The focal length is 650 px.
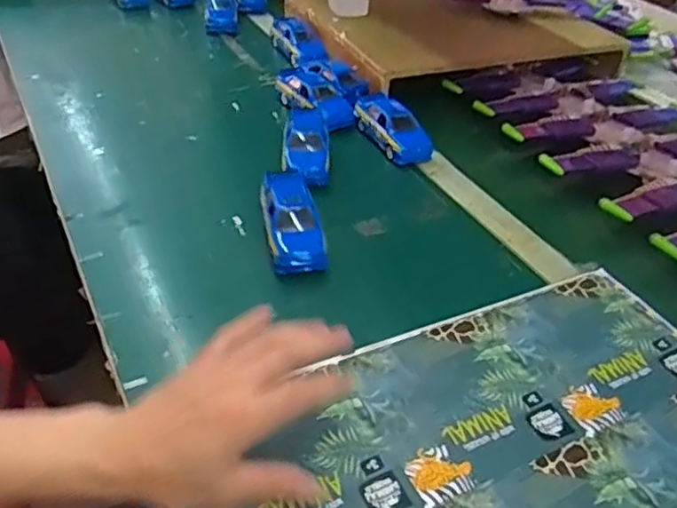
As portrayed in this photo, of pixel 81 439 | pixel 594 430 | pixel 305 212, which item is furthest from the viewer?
pixel 305 212

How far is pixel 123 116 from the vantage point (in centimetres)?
84.6

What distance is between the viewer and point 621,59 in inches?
41.02

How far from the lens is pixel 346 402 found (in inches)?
19.95

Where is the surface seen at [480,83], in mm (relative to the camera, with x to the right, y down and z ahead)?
(206, -248, 950)

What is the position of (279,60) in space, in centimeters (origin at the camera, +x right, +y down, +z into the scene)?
(-9.3, -30.3, 102.5)

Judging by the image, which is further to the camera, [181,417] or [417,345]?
[417,345]

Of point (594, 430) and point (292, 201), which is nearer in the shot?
point (594, 430)

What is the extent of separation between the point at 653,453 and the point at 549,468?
0.08 meters

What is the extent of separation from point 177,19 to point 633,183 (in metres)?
0.81

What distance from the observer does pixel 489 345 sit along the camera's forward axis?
22.31 inches

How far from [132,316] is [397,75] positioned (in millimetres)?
487

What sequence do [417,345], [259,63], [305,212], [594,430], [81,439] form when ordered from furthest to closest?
1. [259,63]
2. [305,212]
3. [417,345]
4. [594,430]
5. [81,439]

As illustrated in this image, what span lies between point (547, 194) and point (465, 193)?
0.437 ft

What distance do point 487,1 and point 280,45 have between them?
0.36m

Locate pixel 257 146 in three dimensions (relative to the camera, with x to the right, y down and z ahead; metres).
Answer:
(-0.100, -0.133, 0.807)

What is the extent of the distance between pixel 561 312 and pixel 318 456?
0.28 meters

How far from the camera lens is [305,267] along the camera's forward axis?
0.62 m

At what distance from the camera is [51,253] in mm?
947

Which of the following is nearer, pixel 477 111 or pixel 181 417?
pixel 181 417

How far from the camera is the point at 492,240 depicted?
2.233 ft

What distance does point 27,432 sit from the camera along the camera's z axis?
15.42 inches

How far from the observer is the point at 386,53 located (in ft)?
3.03
